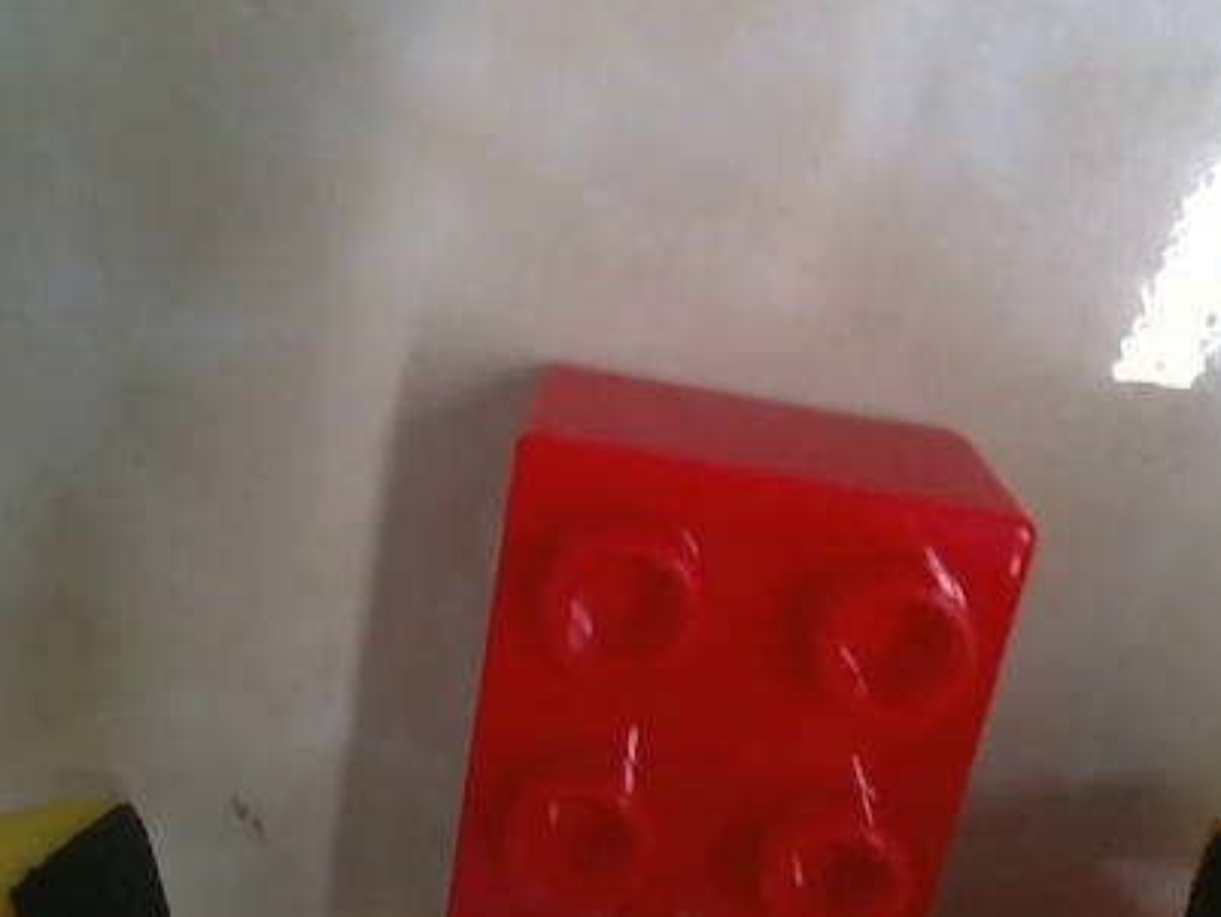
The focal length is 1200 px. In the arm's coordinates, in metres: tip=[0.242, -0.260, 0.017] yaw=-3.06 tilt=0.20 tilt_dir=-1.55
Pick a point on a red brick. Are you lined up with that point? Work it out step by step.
Red brick: pixel (727, 730)
Going straight down, the gripper lands at: (670, 871)
Gap right in the picture ≈ 0.004 m
Gap up in the picture ≈ 0.019 m
Picture right, in the arm's axes = (cos(yaw), sin(yaw)) = (cos(-3.06), sin(-3.06)) = (-0.997, -0.082)
Picture up, in the arm's axes = (-sin(yaw), cos(yaw)) = (0.082, -0.997)
Move = gap right × picture right + gap up × picture up = 0.004 × (-0.997, -0.082) + 0.019 × (0.082, -0.997) = (-0.002, -0.019) m
New position = tip + move = (0.242, -0.260) + (-0.002, -0.019) = (0.240, -0.279) m
Distance to move = √((-0.002)² + (-0.019)²) = 0.019 m
Lined up (within 0.02 m)? 0.019 < 0.02, so yes
